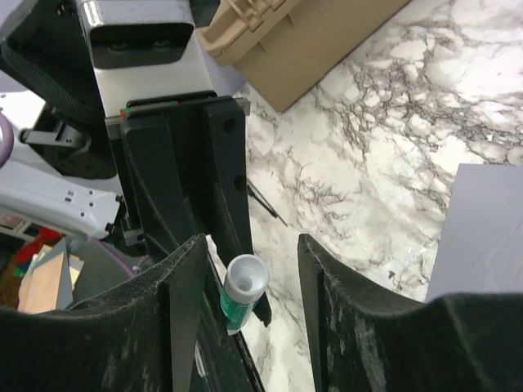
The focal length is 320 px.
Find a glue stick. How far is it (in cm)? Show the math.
Pixel: (248, 275)
Opposite edges: (224, 284), (256, 303)
Span in pixels = sqrt((256 - 224)**2 + (303 - 284)**2) = 37 px
True span ~ 1.8 cm
Depth = focal length * true span / span in pixels = 320 * 1.8 / 37 = 15.6 cm
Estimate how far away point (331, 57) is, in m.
0.542
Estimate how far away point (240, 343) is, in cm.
44.0
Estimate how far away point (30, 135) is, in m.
0.261
